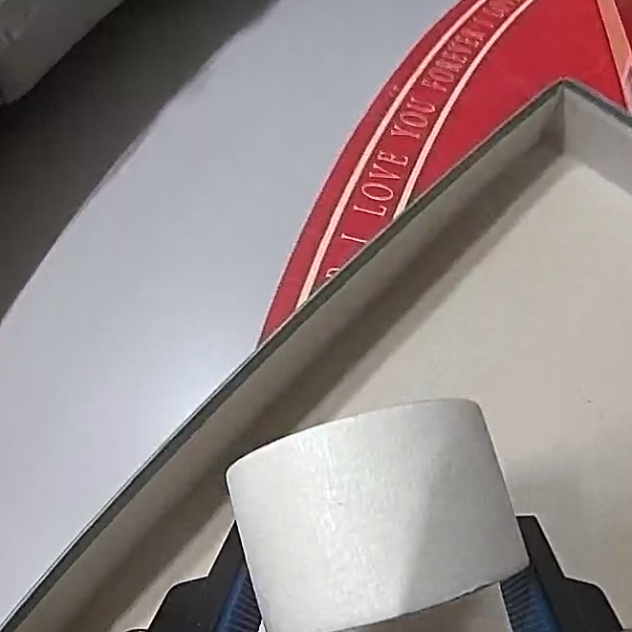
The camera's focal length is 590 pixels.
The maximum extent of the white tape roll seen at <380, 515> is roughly 4.5 centimeters.
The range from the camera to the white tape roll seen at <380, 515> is 8.7 centimeters.
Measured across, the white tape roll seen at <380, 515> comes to 3.1 centimeters.
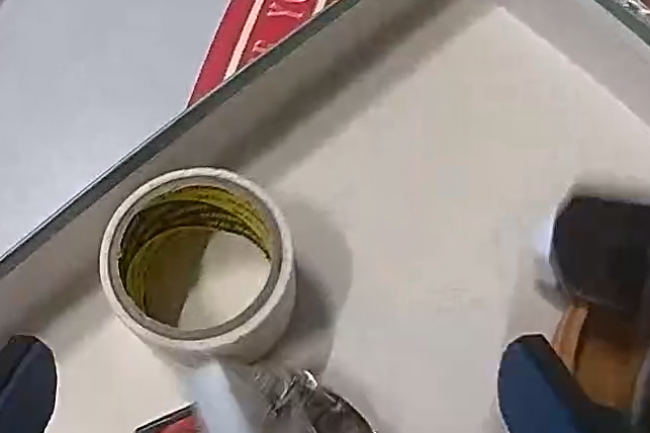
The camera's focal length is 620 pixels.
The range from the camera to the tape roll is 17.2 centimeters.
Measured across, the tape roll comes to 4.8 centimeters.
